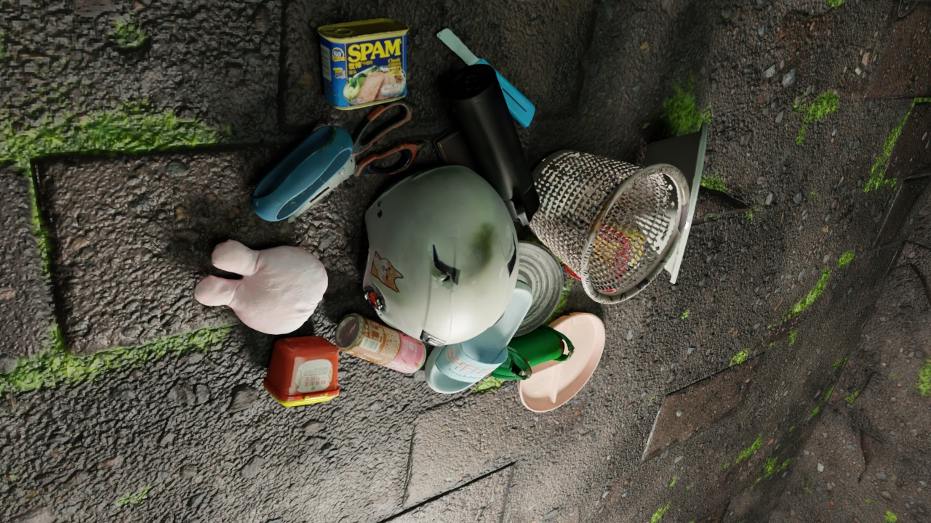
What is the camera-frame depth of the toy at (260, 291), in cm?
83.0
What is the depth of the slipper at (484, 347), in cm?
108.1
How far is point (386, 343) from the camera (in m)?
0.966
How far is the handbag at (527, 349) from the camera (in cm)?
117.2
